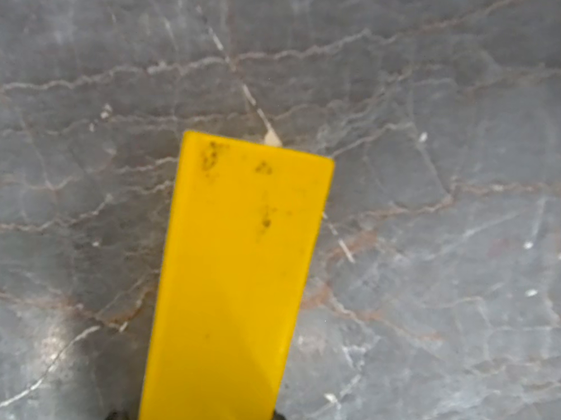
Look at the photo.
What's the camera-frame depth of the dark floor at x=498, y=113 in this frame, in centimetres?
10 cm from the camera.
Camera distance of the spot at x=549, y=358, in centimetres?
Depth: 12 cm.
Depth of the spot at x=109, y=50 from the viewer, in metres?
0.07 m or so.
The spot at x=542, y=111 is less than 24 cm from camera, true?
yep
